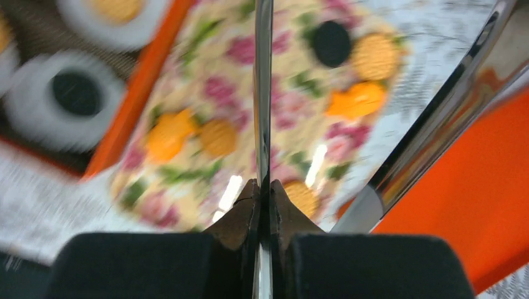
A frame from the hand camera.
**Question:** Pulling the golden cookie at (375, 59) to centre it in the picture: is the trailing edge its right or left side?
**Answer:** Right

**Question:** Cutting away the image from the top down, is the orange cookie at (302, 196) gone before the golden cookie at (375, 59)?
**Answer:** No

